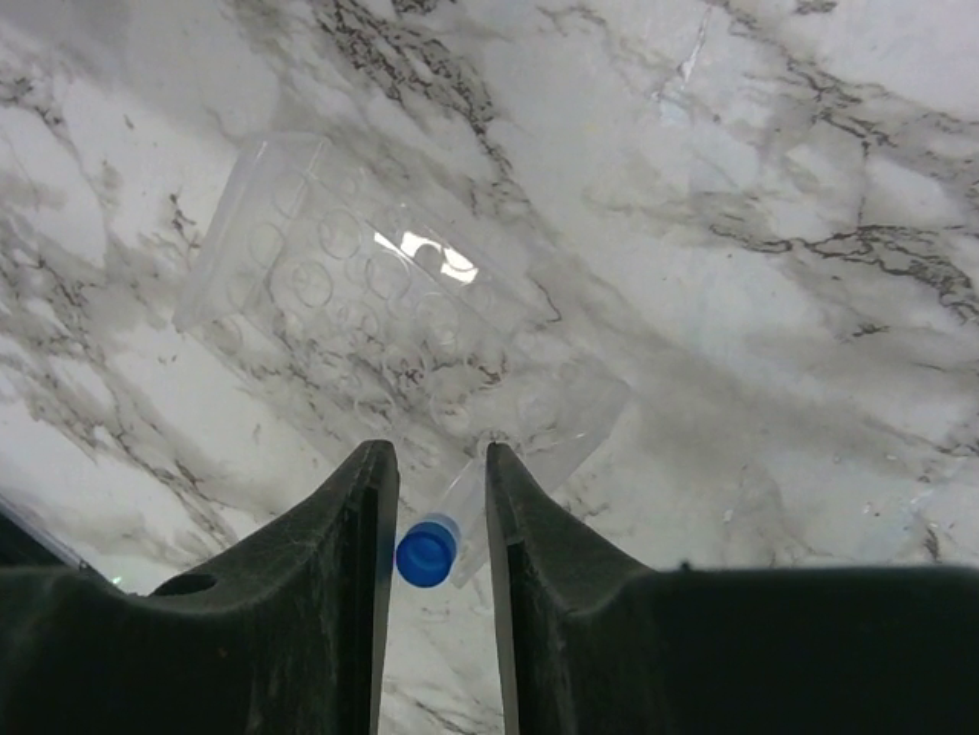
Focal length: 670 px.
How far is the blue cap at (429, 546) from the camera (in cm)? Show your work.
True size ≈ 1.4 cm
Edges: (412, 582), (440, 524)
Size in pixels = sqrt((440 - 412)^2 + (582 - 524)^2) = 64 px
Depth = focal length * true size / size in pixels = 670 * 1.4 / 64 = 14.7 cm
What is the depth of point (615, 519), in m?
0.219
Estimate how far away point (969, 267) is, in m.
0.159
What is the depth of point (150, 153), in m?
0.254
